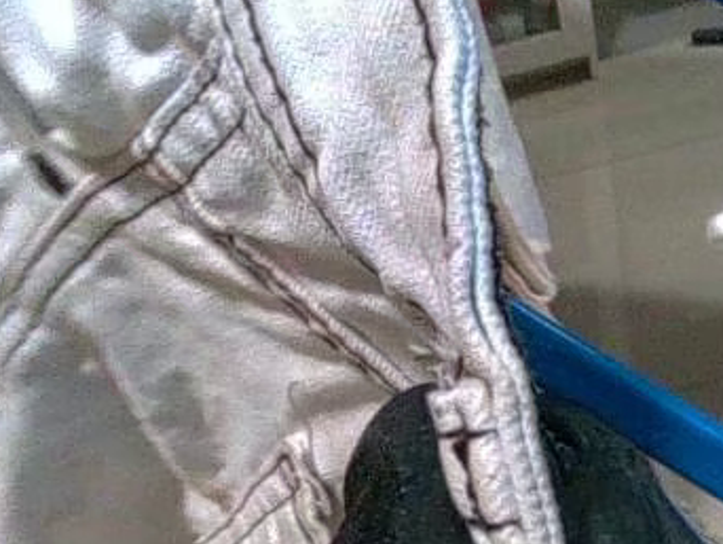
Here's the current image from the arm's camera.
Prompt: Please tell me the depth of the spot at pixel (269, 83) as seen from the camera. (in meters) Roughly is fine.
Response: About 0.10 m

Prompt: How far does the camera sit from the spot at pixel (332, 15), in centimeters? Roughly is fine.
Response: About 9 cm

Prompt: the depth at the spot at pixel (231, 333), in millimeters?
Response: About 131 mm

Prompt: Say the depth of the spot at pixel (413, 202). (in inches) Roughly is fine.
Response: About 3 in

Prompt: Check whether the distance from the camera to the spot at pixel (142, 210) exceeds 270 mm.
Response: No

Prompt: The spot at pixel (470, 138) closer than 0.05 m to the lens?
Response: No

